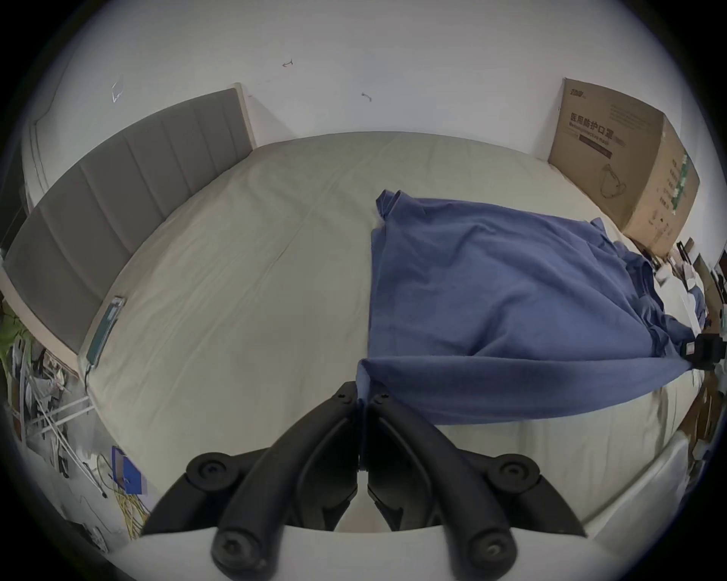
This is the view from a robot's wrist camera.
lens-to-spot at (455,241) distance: 26.4 centimeters
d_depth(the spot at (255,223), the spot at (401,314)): 13.3 centimeters
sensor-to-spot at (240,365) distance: 18.5 centimeters
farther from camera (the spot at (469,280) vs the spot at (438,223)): the spot at (438,223)
